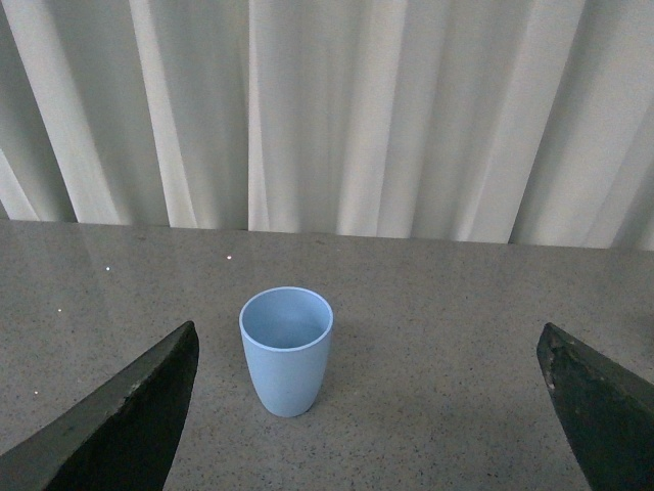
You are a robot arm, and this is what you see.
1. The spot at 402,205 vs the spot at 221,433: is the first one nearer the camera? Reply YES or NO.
NO
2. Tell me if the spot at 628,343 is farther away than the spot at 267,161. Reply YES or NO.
NO
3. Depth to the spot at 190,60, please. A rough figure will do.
21 inches
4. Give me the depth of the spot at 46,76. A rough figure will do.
21 inches
